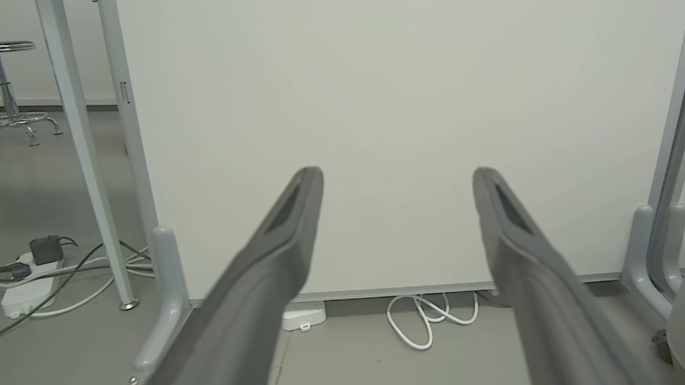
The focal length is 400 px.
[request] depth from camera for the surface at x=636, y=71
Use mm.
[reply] 617 millimeters
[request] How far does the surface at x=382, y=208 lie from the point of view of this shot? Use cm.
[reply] 76.1 centimeters
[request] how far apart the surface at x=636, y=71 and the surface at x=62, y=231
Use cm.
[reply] 164.7 centimeters
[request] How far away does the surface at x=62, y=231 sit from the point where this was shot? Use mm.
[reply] 1404 millimeters
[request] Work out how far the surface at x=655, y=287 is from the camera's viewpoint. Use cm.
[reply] 75.4 centimeters
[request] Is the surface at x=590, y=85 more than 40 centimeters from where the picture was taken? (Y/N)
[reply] Y
